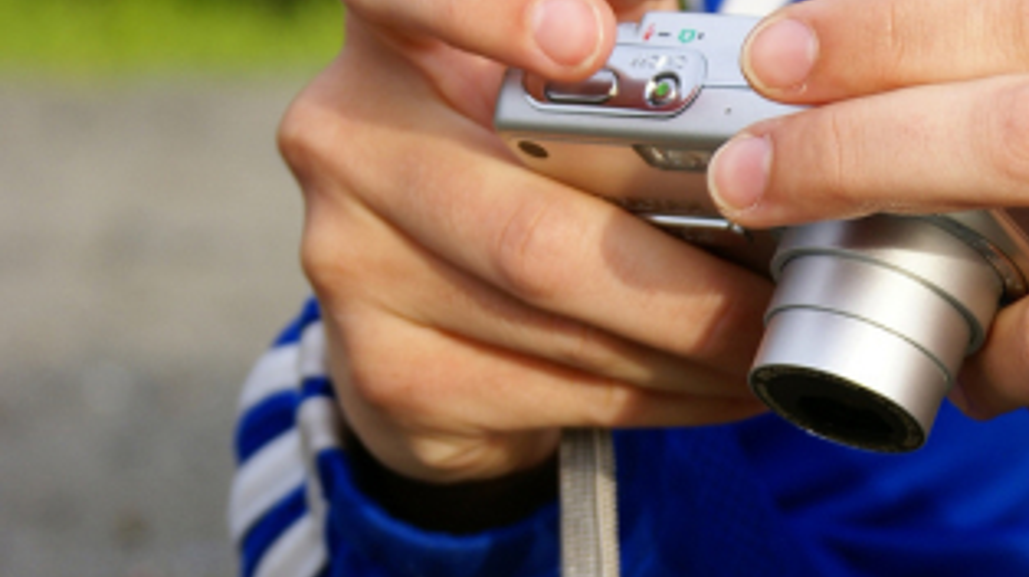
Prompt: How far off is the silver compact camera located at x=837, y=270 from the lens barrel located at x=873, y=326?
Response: Approx. 1.2 centimeters

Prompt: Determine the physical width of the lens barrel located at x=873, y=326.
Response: Approx. 3.4 centimeters

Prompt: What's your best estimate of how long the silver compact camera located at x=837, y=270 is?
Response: Approx. 8.5 centimeters

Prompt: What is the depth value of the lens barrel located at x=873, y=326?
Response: Approx. 37.8 centimeters

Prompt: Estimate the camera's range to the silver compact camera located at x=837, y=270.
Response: Approx. 38.3 centimeters

